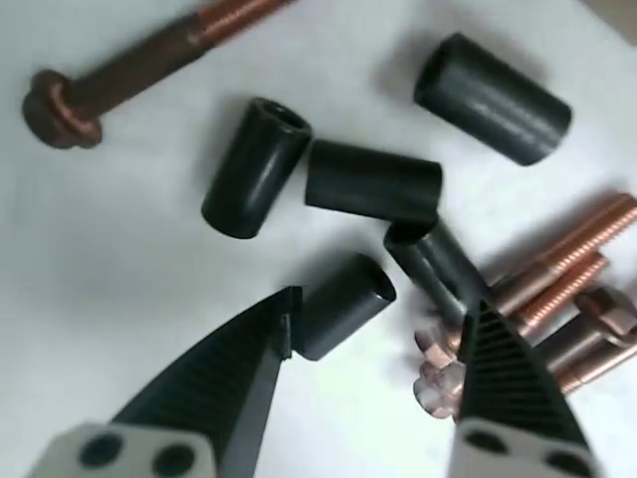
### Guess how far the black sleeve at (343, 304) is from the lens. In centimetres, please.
I'd say 13.2 centimetres.

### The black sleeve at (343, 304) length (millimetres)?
About 34 millimetres, I think.

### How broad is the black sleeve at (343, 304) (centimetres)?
Close to 1.8 centimetres.

